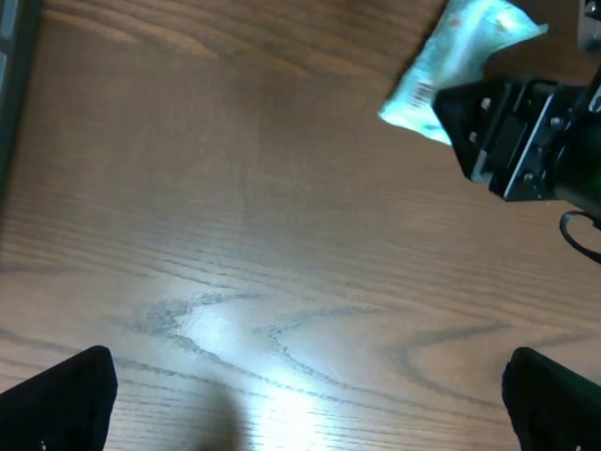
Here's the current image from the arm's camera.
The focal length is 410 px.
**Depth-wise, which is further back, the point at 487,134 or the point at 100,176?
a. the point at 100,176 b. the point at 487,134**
a. the point at 100,176

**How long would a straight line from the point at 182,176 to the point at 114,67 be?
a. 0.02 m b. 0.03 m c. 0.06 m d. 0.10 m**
d. 0.10 m

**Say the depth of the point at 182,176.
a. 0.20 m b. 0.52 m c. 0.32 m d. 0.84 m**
c. 0.32 m

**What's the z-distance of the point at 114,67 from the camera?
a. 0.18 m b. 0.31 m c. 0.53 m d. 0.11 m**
b. 0.31 m

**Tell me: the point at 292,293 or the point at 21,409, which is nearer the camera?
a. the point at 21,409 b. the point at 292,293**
a. the point at 21,409

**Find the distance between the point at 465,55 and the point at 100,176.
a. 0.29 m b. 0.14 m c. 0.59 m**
a. 0.29 m

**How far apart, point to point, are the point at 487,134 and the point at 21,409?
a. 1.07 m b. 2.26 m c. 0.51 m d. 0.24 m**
d. 0.24 m

